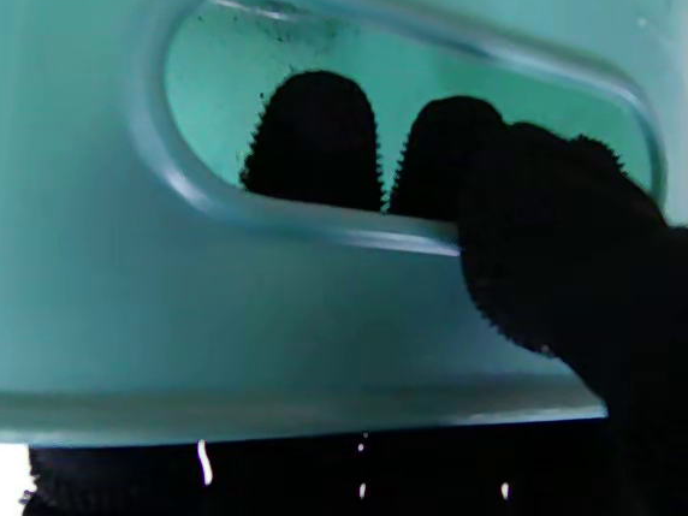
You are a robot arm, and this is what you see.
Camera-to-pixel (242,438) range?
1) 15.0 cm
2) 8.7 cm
2
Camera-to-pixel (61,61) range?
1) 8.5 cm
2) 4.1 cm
1
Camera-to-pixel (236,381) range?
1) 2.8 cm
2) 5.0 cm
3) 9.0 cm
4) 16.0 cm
3
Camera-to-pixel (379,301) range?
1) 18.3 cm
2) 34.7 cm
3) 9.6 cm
3
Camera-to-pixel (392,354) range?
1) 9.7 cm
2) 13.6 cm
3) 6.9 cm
1
